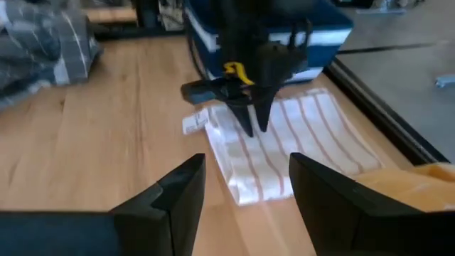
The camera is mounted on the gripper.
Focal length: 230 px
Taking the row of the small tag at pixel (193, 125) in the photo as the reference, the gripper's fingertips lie below it.
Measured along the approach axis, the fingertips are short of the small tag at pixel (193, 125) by 26.9 cm.
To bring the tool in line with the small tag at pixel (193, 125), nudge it left.
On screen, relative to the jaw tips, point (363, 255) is lower.
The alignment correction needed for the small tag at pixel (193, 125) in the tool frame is 6.7 cm to the left and 7.7 cm down.
